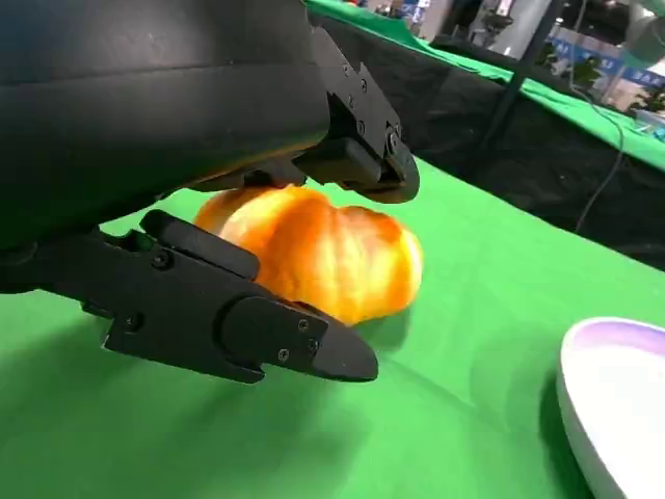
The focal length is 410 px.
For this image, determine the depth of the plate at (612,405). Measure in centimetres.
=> 19.2 cm
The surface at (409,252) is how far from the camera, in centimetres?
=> 16.9 cm
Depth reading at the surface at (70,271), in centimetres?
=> 7.2 cm
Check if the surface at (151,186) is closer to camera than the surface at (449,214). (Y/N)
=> Y
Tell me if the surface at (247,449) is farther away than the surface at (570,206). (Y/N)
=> N
